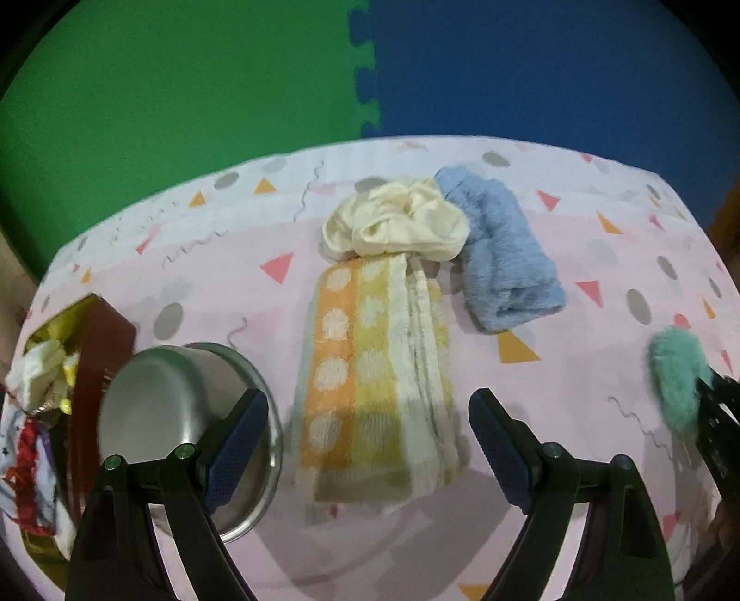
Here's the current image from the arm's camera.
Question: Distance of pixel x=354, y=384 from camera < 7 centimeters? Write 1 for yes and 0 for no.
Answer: 0

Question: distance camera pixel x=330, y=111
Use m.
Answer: About 0.259 meters.

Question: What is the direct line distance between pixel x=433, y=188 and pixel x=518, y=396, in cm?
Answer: About 12.8 centimeters.

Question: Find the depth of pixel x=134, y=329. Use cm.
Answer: About 17.5 centimeters.

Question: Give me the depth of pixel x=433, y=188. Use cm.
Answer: About 15.7 centimeters.

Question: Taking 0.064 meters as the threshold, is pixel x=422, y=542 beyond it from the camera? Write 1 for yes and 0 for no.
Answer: 1

